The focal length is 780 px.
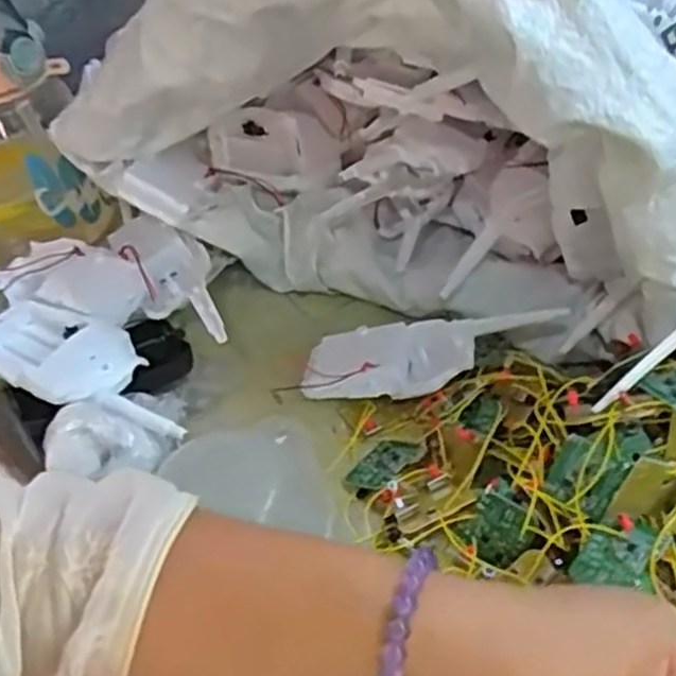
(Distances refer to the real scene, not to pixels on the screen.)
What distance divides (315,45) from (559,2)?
184 millimetres

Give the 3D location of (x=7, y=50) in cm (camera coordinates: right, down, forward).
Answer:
(-21.5, -18.7, 53.3)

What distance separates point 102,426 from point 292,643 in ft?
0.620

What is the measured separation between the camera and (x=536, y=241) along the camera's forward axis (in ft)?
1.671

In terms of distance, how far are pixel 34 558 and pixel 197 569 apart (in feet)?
0.203

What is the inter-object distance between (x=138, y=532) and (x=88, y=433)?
0.144m

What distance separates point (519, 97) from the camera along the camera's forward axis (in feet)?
1.099

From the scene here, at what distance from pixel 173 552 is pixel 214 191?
33.0cm

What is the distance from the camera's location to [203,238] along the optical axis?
558 mm

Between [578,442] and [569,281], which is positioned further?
[569,281]

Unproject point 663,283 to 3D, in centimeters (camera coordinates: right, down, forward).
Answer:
(16.2, -2.6, 38.4)

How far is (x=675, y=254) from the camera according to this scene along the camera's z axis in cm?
36.7

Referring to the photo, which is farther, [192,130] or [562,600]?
[192,130]

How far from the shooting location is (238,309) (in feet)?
1.881

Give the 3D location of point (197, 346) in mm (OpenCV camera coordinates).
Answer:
(-98, 7, 552)

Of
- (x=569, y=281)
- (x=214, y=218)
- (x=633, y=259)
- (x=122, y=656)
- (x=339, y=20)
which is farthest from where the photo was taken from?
(x=214, y=218)

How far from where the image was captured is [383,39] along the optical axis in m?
0.508

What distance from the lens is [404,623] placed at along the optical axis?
10.01 inches

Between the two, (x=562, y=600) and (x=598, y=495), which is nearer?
(x=562, y=600)

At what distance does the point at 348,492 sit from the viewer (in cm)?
44.2

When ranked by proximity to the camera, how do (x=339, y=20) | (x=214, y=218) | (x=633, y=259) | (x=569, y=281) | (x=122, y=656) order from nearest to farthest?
(x=122, y=656) → (x=633, y=259) → (x=339, y=20) → (x=569, y=281) → (x=214, y=218)

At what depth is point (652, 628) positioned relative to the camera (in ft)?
0.814

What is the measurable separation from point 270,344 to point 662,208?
0.937ft
